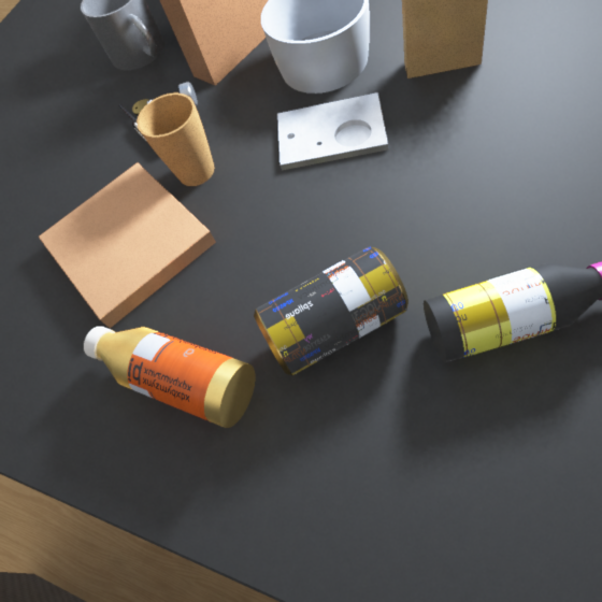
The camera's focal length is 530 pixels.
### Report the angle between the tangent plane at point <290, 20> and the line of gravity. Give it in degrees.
6°

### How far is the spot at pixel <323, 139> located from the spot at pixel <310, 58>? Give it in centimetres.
9.4 centimeters

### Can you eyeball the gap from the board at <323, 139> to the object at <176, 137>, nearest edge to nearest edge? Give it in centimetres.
7.9 centimeters

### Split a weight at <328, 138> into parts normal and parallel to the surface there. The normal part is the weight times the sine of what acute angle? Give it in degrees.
89°

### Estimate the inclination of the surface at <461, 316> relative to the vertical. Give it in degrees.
76°

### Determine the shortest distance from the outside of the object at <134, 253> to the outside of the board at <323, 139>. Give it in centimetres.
11.3 centimeters

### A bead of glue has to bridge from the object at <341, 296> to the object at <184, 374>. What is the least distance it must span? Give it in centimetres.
2.2 centimeters

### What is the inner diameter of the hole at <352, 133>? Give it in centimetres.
4.2 centimeters

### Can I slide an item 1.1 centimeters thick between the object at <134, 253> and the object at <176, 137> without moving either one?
yes

